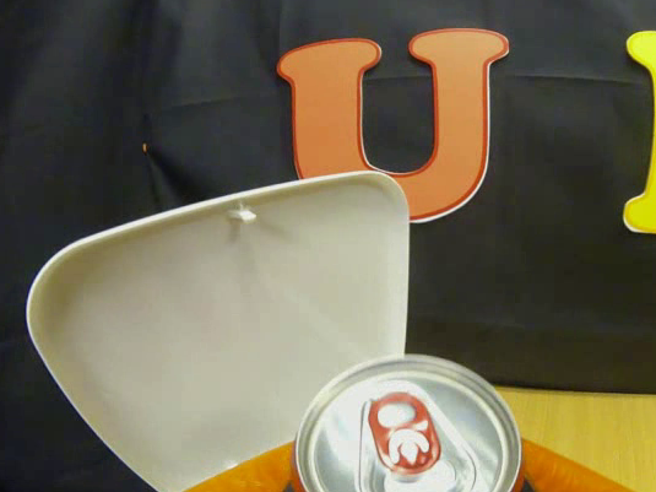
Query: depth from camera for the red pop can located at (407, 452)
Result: 0.091 m
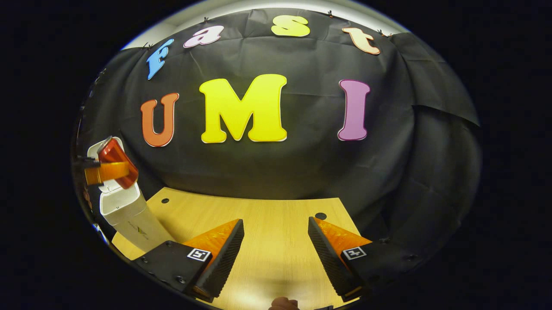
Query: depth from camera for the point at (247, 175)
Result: 0.623 m
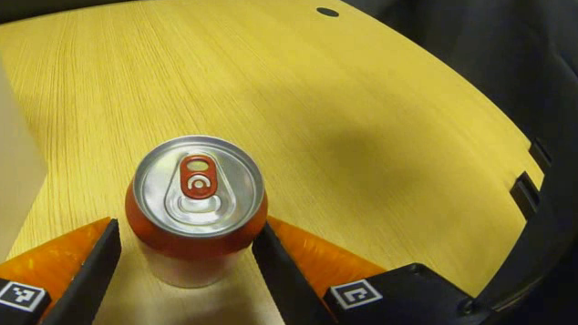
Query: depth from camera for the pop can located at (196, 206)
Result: 0.107 m
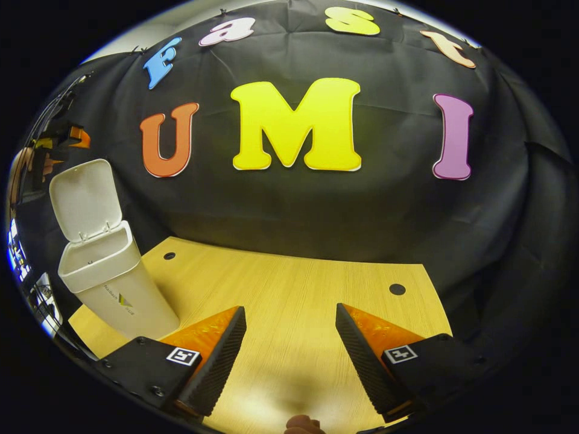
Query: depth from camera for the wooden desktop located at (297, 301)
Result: 0.483 m
